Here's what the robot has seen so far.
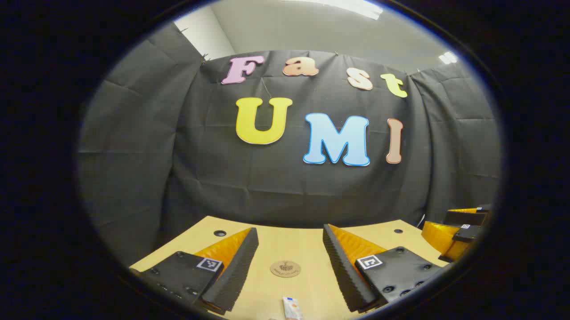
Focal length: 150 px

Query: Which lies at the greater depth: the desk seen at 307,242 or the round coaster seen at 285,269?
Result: the desk
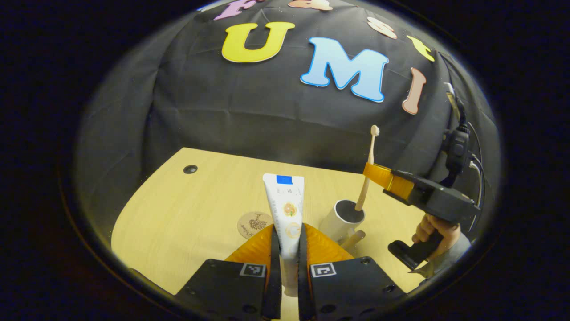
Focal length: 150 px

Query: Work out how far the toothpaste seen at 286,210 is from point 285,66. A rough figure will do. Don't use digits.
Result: sixty centimetres
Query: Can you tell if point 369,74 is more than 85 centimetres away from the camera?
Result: no
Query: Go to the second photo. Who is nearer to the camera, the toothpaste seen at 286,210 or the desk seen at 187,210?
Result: the toothpaste
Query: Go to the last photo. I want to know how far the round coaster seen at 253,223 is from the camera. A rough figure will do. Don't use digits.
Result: thirty-four centimetres
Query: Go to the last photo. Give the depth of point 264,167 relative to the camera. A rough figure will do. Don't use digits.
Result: fifty-eight centimetres
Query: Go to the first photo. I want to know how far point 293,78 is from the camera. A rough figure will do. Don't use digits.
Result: seventy-seven centimetres
